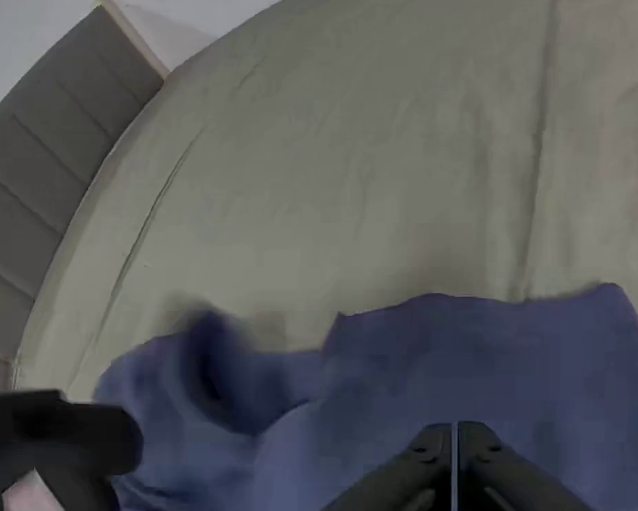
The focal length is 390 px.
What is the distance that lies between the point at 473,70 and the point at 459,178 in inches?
5.41

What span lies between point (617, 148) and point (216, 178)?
0.404 m

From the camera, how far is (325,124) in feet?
1.250

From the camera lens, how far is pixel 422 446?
0.086 metres

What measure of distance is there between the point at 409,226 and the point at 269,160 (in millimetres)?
204

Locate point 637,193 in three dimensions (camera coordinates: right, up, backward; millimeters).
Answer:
(176, 39, -166)

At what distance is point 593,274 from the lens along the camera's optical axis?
0.528 feet

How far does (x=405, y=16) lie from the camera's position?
455 mm

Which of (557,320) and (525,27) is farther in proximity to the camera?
(525,27)

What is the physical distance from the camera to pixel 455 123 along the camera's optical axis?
279 mm

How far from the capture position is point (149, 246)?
0.469 meters

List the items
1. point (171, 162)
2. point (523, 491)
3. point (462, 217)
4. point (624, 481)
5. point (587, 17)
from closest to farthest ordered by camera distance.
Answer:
point (523, 491), point (624, 481), point (462, 217), point (587, 17), point (171, 162)

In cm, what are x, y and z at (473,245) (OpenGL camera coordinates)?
(8.9, 0.6, -21.2)

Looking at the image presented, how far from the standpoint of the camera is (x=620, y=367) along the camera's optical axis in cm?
12.2

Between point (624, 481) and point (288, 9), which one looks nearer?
point (624, 481)

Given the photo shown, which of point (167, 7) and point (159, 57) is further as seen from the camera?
point (159, 57)

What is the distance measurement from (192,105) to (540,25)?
62.9cm

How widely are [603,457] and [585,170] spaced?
0.556ft

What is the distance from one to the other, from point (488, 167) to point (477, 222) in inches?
1.84

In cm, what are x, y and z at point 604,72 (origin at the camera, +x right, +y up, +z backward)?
(21.1, 15.2, -22.5)

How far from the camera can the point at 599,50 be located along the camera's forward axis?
240 mm

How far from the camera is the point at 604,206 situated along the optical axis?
0.175 m

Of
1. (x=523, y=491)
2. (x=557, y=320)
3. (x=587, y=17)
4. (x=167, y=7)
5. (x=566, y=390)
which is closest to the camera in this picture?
(x=523, y=491)
